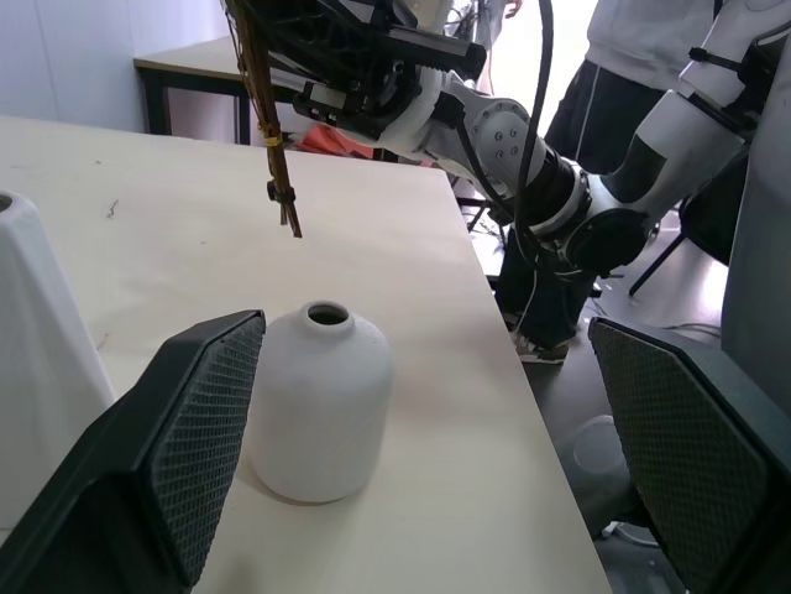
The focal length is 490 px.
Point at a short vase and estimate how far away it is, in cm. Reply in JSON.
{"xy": [320, 402], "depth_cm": 21.3}
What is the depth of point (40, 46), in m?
0.832
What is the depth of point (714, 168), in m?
0.355
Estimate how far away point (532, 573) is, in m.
0.221
